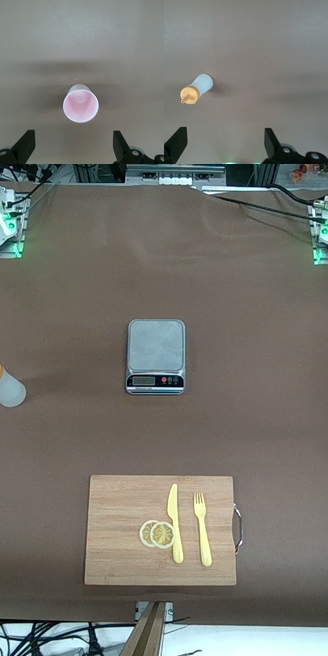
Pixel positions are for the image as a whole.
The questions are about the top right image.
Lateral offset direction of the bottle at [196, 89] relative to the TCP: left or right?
left
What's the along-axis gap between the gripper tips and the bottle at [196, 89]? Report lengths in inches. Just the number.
9.1
